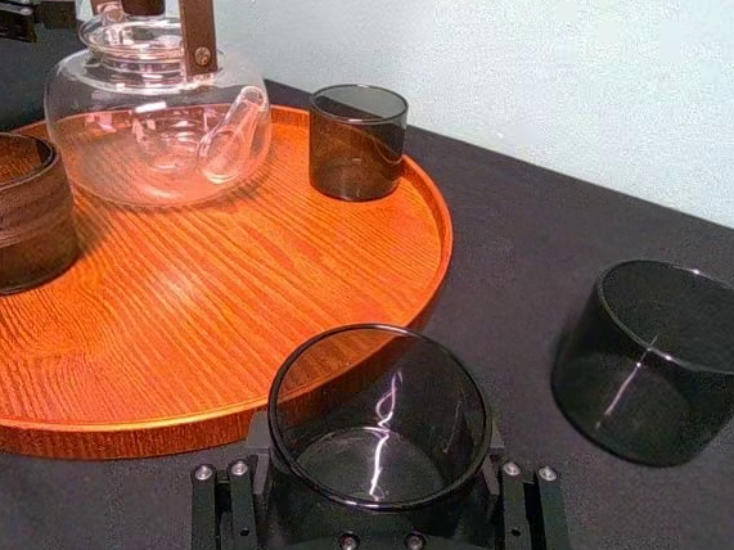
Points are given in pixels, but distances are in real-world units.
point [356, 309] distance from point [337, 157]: 121 mm
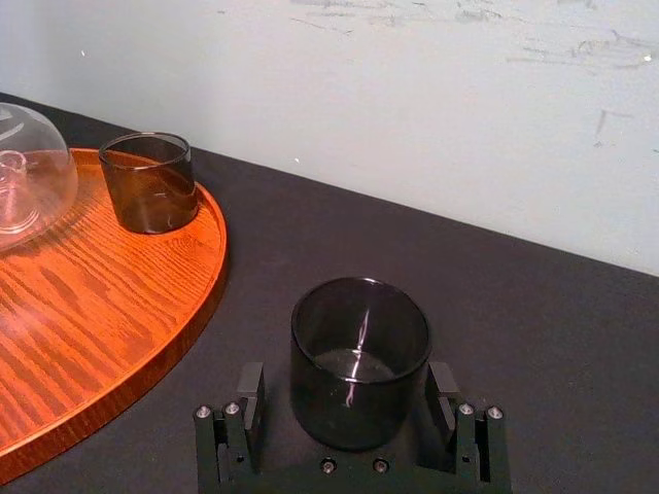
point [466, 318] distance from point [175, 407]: 192 mm
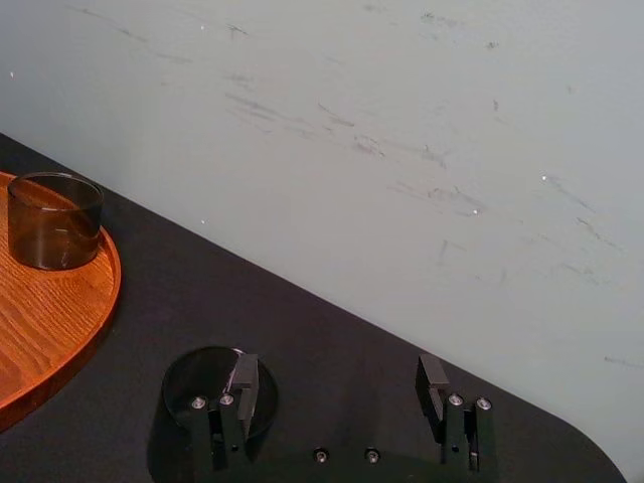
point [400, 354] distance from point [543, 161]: 225 mm
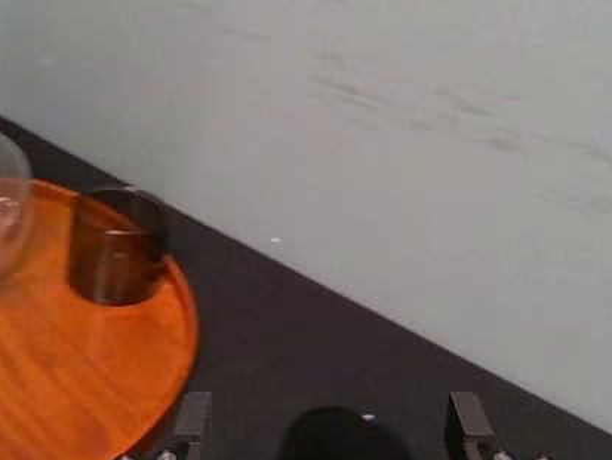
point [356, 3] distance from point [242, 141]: 153 mm
